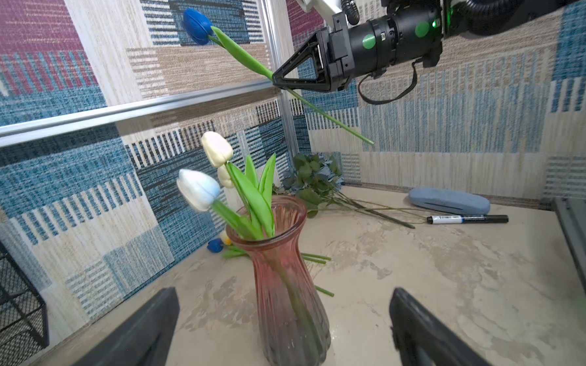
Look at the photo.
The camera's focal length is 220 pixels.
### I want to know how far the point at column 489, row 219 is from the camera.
That's 499 millimetres.

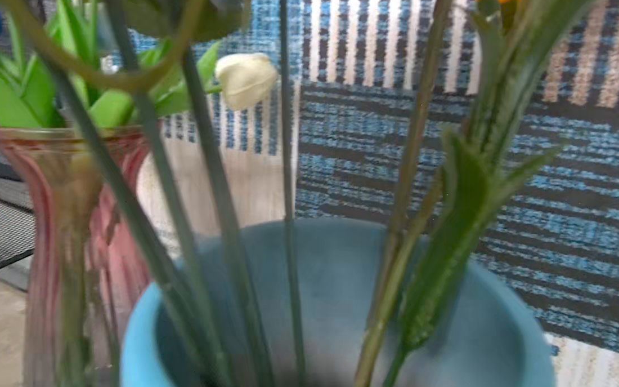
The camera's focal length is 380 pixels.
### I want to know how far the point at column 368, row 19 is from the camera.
That's 263 millimetres.

